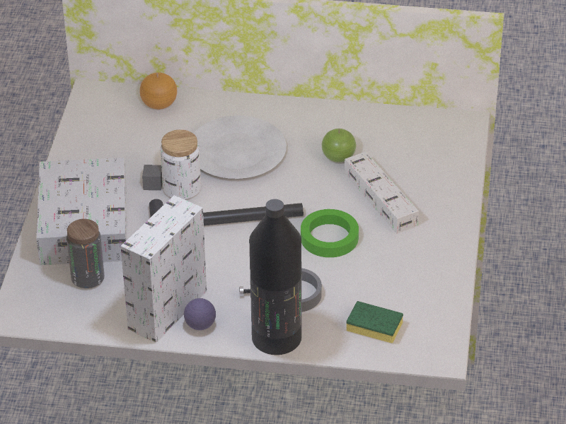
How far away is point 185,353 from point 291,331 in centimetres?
19.2

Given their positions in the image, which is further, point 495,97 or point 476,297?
point 476,297

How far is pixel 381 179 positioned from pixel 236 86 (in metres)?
0.427

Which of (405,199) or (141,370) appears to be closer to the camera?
(405,199)

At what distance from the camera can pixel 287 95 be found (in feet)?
12.635

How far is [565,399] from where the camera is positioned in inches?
165.77

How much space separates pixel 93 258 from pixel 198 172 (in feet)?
1.032

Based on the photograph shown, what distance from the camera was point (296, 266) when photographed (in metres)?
3.190

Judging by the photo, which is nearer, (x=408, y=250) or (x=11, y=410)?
(x=408, y=250)

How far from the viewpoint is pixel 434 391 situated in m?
4.231

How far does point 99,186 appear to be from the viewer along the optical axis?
11.618 ft

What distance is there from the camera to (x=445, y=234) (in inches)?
139.23

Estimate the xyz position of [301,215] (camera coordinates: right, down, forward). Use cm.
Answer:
(3.4, 0.6, 356.6)

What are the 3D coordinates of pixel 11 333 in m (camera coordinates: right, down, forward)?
(-0.479, 0.215, 3.352)

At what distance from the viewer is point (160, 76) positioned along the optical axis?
3.789m

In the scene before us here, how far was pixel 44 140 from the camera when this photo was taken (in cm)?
489.9

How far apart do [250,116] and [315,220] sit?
338 mm
